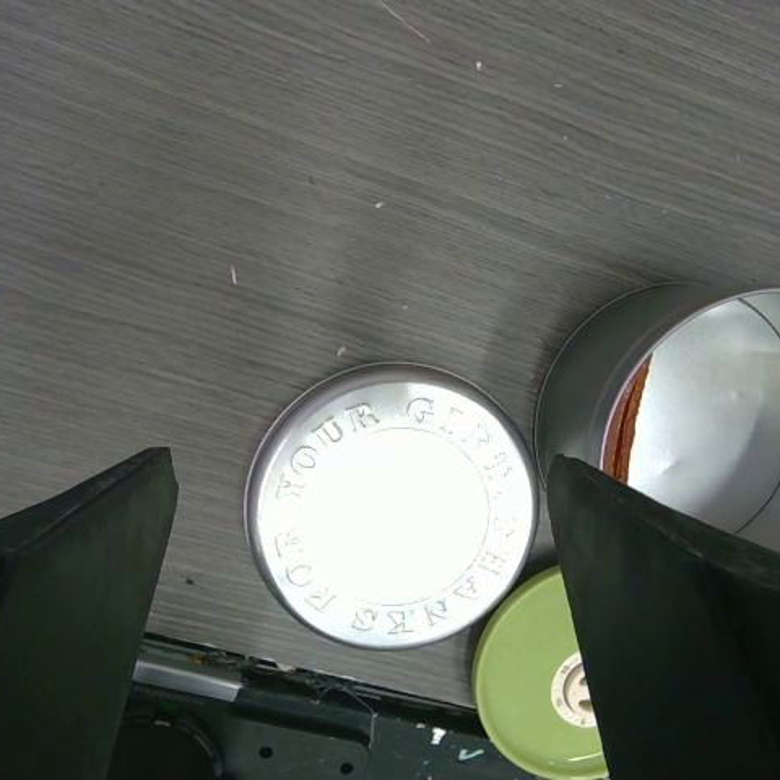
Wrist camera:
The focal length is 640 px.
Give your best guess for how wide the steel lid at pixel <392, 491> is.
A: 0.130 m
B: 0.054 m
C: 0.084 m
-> A: 0.130 m
